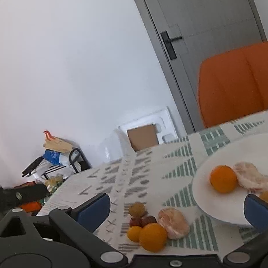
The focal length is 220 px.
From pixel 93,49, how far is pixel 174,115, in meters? About 0.895 meters.
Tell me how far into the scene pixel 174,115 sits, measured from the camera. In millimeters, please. About 1767 millimeters.
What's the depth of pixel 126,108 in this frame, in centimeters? About 183.7 centimeters.
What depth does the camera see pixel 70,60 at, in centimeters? About 177.5 centimeters.
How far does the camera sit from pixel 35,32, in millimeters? About 1741 millimeters.
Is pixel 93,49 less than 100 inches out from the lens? Yes.
